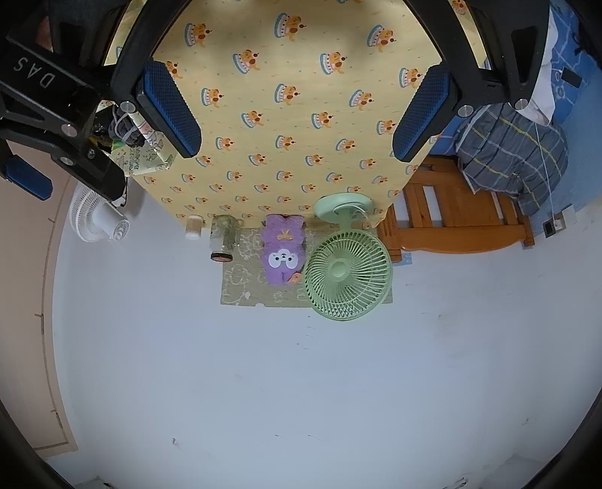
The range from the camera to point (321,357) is 66.7 centimeters.
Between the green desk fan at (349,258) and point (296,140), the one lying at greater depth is the green desk fan at (349,258).
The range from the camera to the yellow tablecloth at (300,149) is 43.9 centimeters.
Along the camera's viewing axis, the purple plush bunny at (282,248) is 69.7 centimeters out.
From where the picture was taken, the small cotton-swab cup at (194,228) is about 70.5 centimeters away.
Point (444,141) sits 78.8 centimeters from the camera.
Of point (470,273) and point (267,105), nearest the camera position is point (267,105).
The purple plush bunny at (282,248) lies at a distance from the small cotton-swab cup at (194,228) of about 29.9 centimeters.
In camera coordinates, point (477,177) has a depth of 75.1 centimeters.
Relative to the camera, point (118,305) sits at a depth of 70.8 centimeters.
